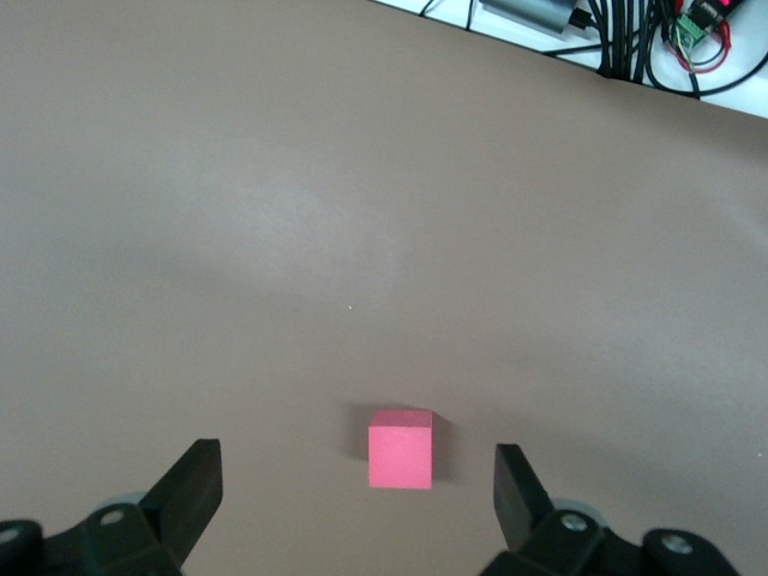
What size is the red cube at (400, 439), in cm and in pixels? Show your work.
True size ≈ 7.6 cm
Endpoints: (399, 489), (401, 409)
Apparent size = √((401 - 399)² + (489 - 409)²) = 80 px
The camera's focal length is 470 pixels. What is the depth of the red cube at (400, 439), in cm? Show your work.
Depth = focal length · true size / apparent size = 470 · 7.6 / 80 = 44.6 cm
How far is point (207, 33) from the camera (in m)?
0.519
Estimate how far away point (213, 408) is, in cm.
52.4
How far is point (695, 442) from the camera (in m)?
0.463
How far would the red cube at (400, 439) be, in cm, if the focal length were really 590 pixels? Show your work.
Depth = focal length · true size / apparent size = 590 · 7.6 / 80 = 56.0 cm
